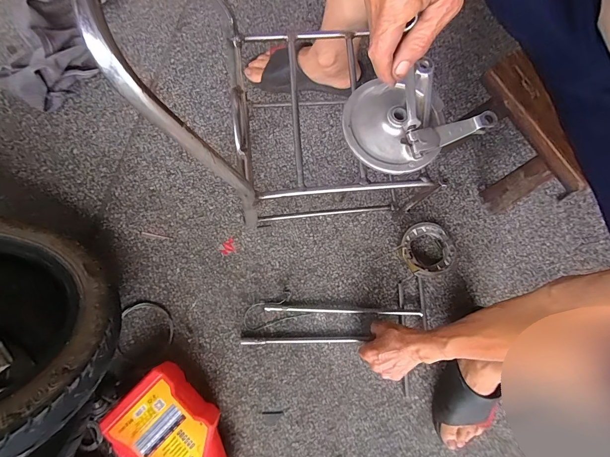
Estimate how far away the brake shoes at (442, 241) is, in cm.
59.5
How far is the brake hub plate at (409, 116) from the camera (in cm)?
38.8
